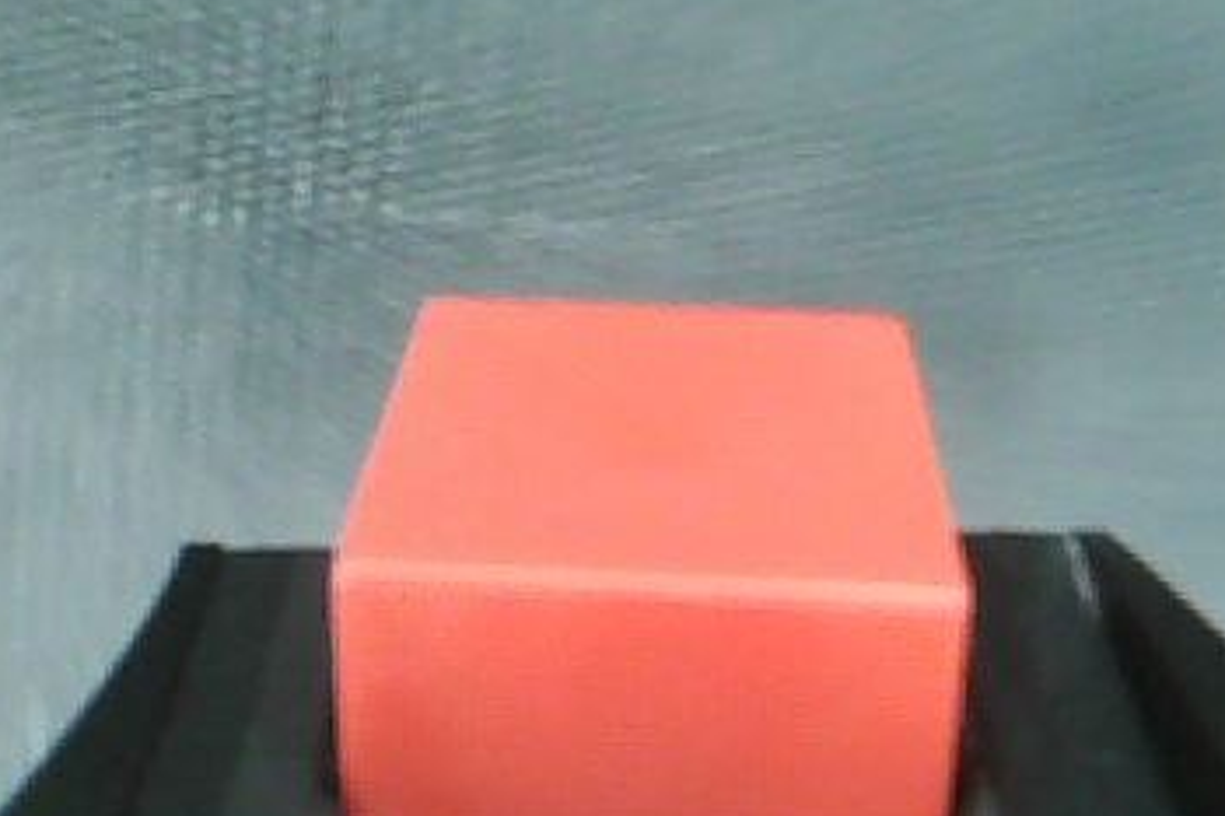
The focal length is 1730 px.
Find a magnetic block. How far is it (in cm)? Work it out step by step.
Position in the image: (652, 579)
Edges: (340, 673), (960, 695)
Size in the image = sqrt((960 - 340)^2 + (695 - 673)^2) = 620 px
Actual size: about 3.3 cm
Depth = focal length * actual size / size in the image = 1730 * 3.3 / 620 = 9.2 cm
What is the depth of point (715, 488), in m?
0.10
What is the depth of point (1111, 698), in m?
0.10
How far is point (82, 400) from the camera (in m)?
0.15
